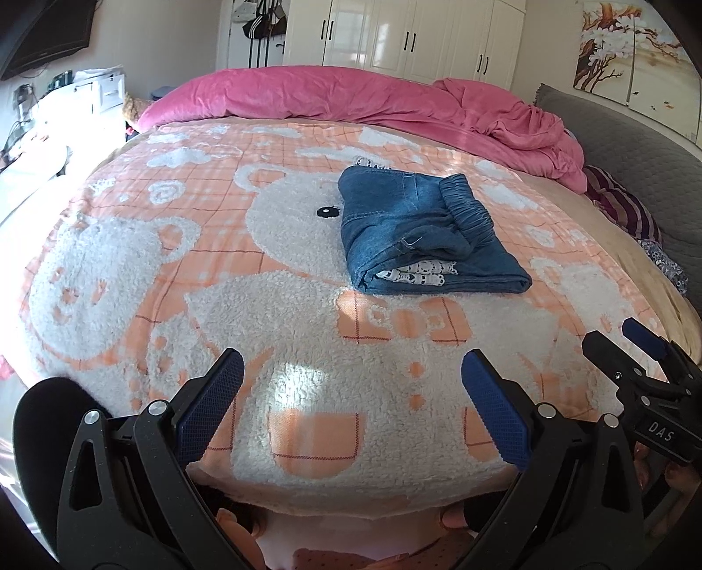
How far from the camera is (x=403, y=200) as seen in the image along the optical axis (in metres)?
0.263

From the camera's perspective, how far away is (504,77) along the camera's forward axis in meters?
1.922

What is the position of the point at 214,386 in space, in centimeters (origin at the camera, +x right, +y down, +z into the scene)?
(-4.8, 3.8, 8.2)

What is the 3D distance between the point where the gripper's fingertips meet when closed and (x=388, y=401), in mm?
53

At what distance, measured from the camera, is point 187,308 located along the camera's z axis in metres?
0.176

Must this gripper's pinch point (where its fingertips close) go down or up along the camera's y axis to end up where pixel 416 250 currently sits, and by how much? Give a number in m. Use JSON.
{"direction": "up", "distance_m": 0.056}

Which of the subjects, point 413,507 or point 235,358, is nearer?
point 235,358

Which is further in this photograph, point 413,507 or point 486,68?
point 486,68

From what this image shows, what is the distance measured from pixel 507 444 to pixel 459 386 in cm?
10.8

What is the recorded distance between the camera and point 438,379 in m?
0.167

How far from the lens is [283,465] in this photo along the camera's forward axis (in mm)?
130

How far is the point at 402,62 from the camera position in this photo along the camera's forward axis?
6.516 ft

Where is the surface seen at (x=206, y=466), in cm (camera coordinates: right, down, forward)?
(-9.0, 11.7, 12.2)

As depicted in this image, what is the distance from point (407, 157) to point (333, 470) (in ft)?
1.775

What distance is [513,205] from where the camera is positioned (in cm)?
43.9

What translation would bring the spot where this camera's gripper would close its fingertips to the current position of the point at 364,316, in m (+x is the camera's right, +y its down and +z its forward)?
(0.010, -0.008, 0.066)

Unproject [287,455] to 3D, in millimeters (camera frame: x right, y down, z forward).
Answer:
(-38, 104, 133)

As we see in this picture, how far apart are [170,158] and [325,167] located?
0.989ft

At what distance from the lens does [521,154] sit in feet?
2.410

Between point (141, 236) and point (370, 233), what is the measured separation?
23.3 centimetres

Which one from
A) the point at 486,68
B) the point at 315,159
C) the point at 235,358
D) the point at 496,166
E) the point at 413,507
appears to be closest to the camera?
the point at 235,358

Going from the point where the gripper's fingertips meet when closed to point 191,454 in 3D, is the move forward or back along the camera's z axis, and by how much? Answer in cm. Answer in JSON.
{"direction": "back", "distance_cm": 7.2}

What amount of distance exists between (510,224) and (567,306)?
0.183 metres

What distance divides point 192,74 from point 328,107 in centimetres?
251.8

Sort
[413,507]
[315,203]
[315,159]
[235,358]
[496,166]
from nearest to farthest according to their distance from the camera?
[235,358]
[413,507]
[315,203]
[315,159]
[496,166]

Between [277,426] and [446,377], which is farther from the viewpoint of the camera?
[446,377]

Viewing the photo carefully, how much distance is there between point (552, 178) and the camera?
82.0 centimetres
